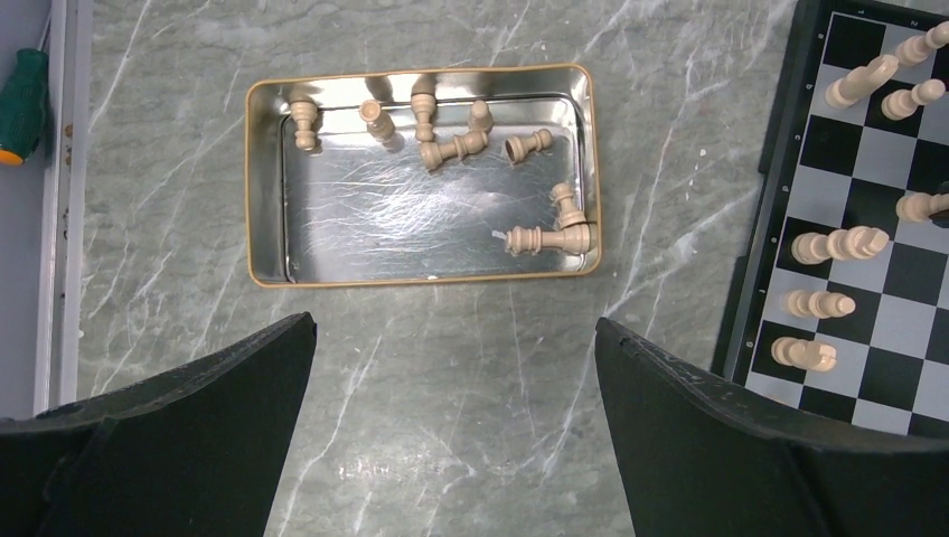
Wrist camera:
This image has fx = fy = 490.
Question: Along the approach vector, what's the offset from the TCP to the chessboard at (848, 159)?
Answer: 15.2 cm.

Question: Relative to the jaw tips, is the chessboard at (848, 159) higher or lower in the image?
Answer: Higher.

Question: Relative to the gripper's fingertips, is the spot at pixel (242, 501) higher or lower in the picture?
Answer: Lower.

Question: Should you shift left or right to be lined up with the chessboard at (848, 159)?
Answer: Right.

